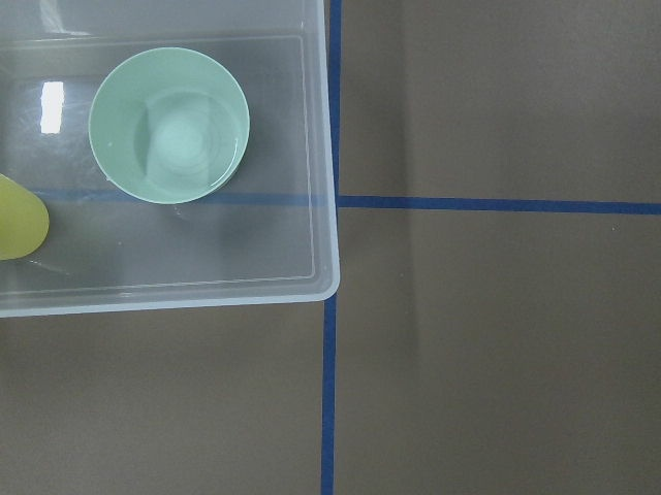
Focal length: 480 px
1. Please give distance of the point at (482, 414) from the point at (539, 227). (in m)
0.163
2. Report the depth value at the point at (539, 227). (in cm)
40.7
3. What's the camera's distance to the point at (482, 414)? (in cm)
39.3
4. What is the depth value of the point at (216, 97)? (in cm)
40.5
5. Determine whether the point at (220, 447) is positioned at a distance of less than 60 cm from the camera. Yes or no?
yes
